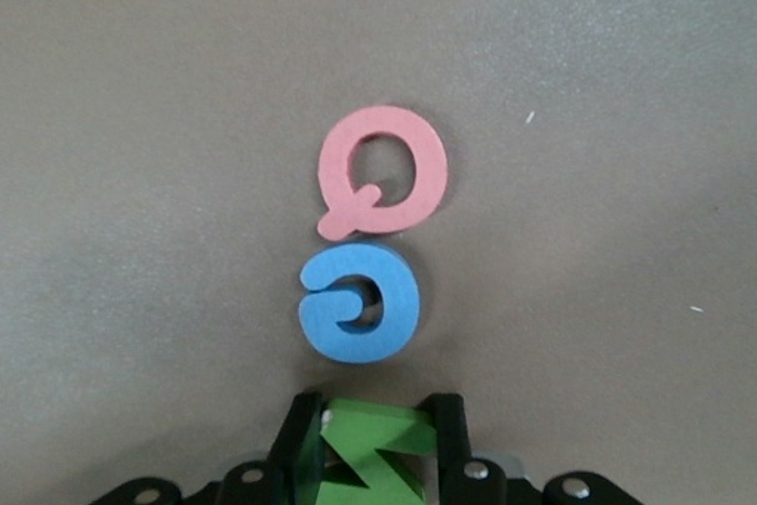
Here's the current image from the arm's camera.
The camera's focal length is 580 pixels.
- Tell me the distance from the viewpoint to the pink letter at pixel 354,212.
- 14.4cm
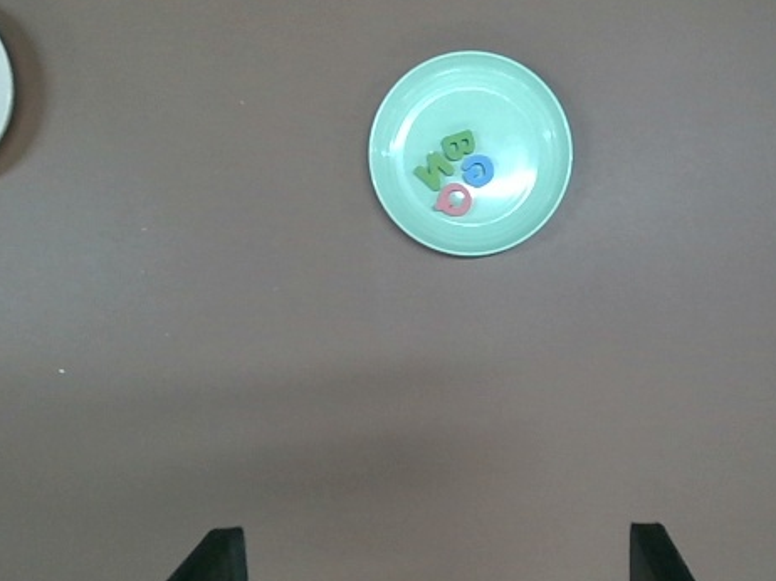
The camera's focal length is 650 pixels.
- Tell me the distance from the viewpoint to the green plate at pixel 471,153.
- 65.1cm
